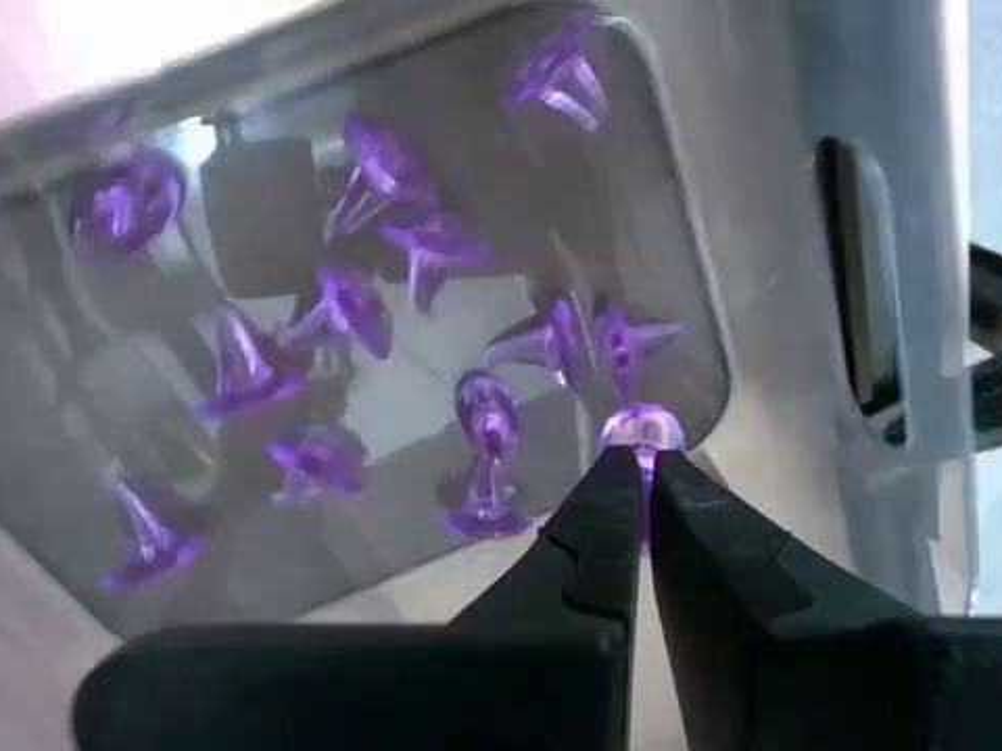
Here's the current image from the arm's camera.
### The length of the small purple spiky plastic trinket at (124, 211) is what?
Approx. 2.5 centimetres.

